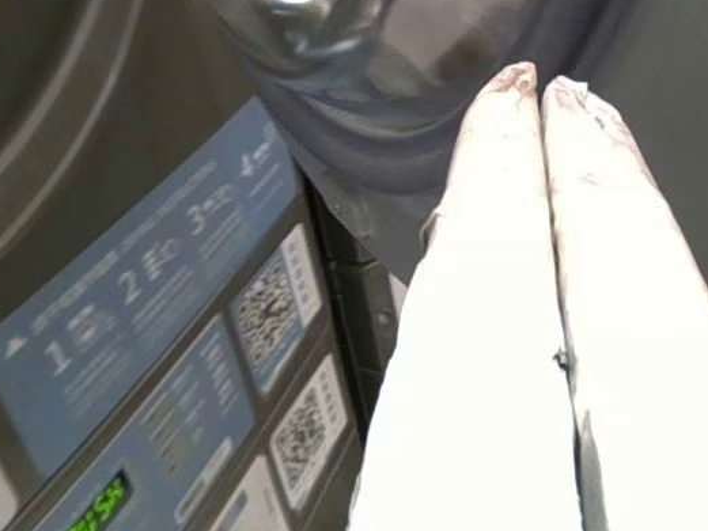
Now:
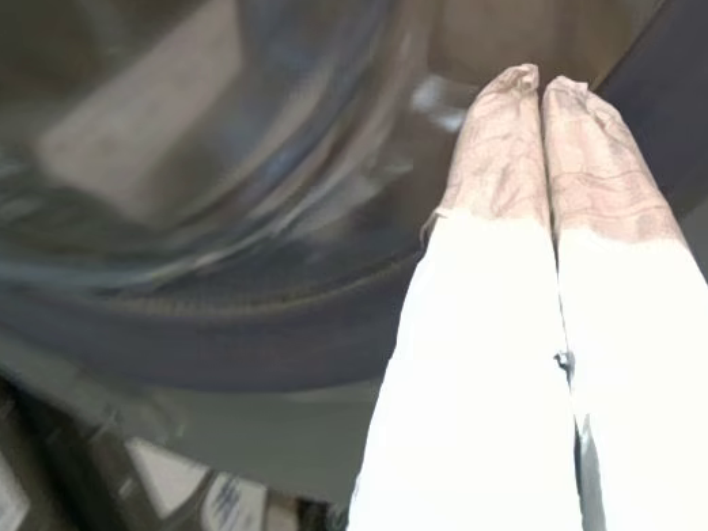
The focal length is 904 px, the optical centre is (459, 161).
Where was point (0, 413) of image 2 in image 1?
[317, 222]
